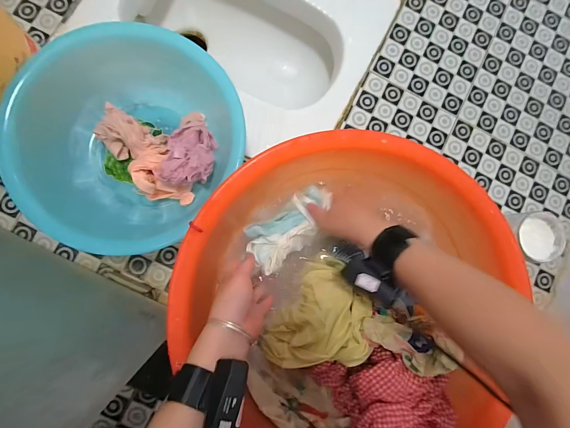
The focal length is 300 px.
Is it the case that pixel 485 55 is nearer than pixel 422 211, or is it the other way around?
pixel 422 211

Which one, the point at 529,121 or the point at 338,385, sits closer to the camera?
the point at 338,385

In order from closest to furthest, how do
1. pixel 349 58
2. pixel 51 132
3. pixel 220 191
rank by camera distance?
pixel 220 191
pixel 51 132
pixel 349 58

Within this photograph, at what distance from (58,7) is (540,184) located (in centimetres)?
92.2

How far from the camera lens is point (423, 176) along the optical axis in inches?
17.14

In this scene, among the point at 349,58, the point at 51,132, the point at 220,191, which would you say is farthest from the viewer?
the point at 349,58

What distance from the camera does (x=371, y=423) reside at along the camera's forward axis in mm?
382

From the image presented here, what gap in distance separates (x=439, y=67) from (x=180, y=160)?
0.504 meters

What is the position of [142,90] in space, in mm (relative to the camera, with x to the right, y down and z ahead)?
(-237, -205, 497)

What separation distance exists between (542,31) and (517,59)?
7.5cm

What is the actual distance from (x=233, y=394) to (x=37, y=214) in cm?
35.1

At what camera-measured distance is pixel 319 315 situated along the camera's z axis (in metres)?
0.423

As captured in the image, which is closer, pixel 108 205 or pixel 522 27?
pixel 108 205

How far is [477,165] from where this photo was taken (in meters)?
0.555

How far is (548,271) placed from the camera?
539 mm

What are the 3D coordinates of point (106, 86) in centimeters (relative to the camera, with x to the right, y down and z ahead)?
(-28.2, -20.1, 47.2)

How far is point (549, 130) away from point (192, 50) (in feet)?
2.125

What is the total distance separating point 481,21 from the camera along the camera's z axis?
574 mm

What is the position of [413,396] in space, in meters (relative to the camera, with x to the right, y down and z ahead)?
(0.170, 0.240, 0.394)

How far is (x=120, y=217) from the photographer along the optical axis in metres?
0.485

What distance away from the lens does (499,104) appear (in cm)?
56.4

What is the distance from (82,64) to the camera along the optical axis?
434mm

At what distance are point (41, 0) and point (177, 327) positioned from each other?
0.610 m
